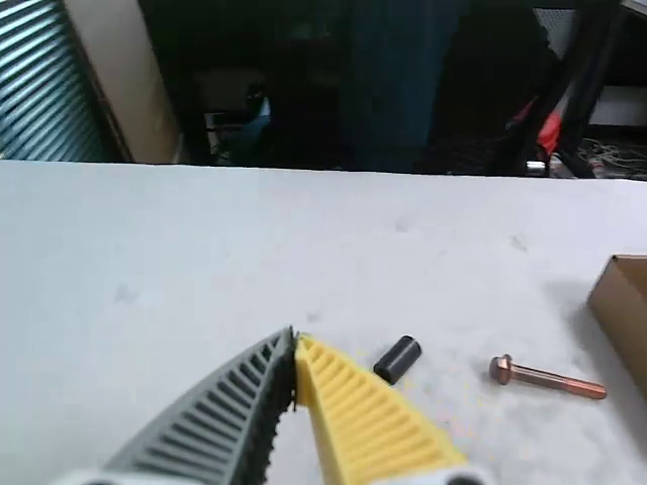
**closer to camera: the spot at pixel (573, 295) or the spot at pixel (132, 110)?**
The spot at pixel (573, 295).

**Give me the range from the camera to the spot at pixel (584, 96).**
~1990 mm.

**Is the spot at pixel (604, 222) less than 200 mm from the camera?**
No.

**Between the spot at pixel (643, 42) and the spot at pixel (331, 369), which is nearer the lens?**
The spot at pixel (331, 369).

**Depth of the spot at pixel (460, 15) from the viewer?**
~547 mm.

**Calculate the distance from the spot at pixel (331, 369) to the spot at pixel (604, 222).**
~447 mm.

